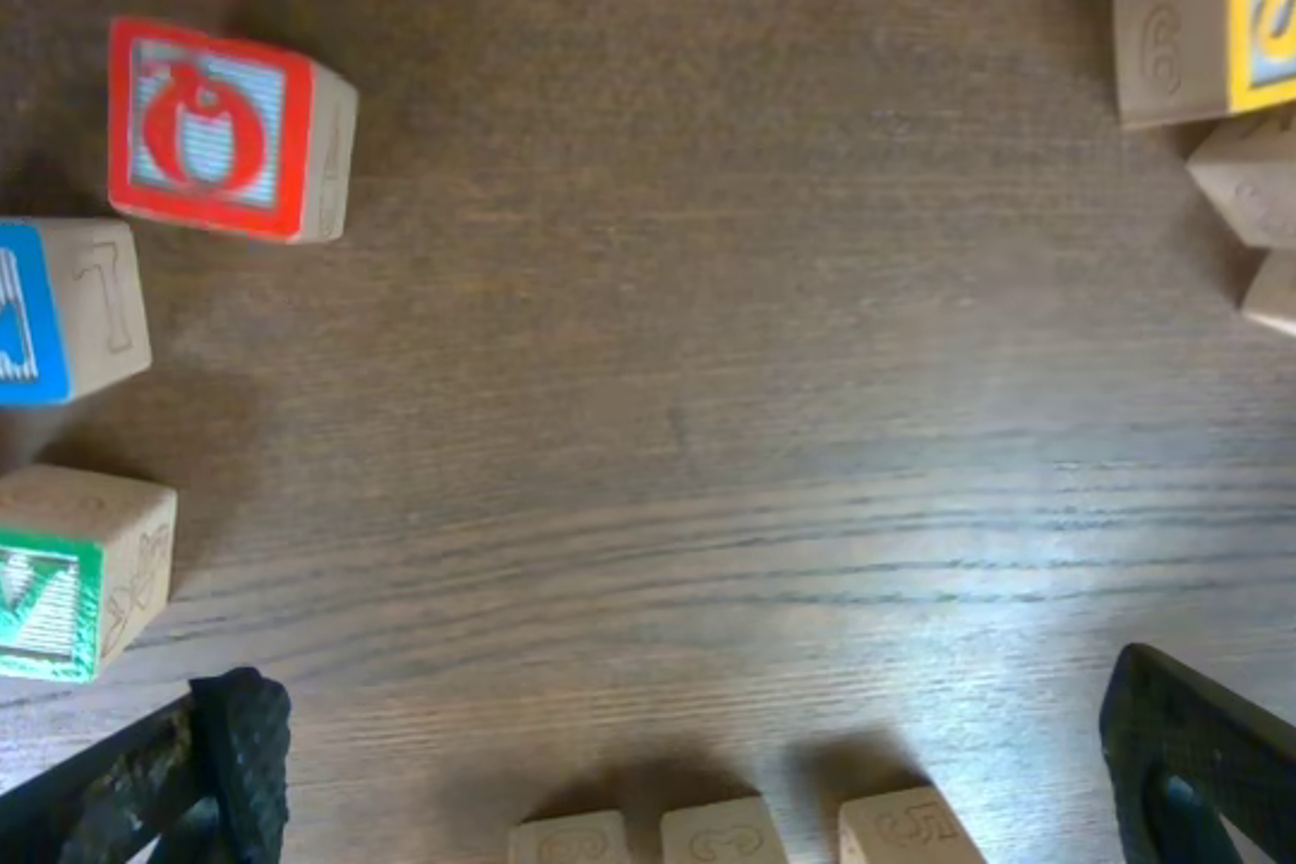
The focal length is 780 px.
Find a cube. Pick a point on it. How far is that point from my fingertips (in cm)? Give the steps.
Where the fingertips would meet: pixel (662, 709), depth: about 9.5 cm
Cube: pixel (42, 553), depth: about 14.1 cm
Ahead = object depth - fingertip depth = 14.1 - 9.5 = 4.6 cm
Right of the fingertips: about -11.4 cm
Down from the fingertips: about -1.2 cm
Straight-line distance = sqrt(ahead^2 + right^2 + down^2) = sqrt(4.6^2 + (-11.4)^2 + (-1.2)^2) = 12.4 cm
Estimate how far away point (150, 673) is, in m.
0.182
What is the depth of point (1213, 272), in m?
0.194
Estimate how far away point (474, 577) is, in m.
0.187
